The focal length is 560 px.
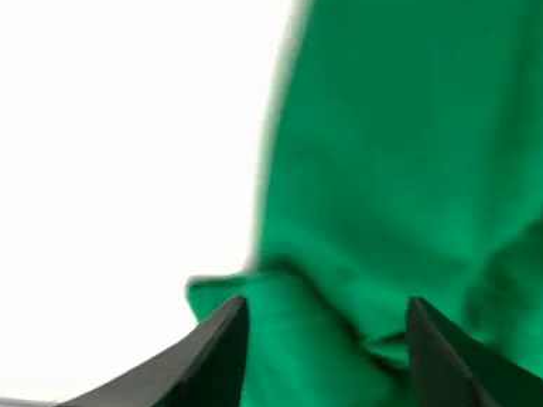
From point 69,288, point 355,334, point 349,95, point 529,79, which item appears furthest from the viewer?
point 69,288

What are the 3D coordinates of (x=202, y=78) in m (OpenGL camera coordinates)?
(-0.023, 0.043, -0.202)

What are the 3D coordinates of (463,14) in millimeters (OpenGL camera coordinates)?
(54, 53, -153)

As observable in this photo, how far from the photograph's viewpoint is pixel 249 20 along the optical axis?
183 mm

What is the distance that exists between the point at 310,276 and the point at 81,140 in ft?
0.358

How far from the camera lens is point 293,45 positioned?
18.0 cm

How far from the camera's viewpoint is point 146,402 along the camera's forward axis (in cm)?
8.2

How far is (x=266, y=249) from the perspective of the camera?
0.218 metres

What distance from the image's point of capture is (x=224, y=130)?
0.213m

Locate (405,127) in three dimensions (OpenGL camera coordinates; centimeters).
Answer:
(4.3, 2.5, -17.9)

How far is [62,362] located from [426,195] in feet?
0.918

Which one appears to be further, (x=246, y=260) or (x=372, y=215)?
(x=246, y=260)

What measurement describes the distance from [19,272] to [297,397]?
0.174 metres

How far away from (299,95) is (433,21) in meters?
0.048

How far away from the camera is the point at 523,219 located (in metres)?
0.186

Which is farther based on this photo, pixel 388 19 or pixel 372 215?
pixel 372 215

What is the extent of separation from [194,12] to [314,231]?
0.083 m

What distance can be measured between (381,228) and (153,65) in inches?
3.88

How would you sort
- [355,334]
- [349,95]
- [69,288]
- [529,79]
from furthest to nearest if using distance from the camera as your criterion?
1. [69,288]
2. [355,334]
3. [349,95]
4. [529,79]

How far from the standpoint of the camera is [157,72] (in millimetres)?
206

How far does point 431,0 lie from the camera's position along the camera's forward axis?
0.155 meters

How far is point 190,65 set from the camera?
200 millimetres
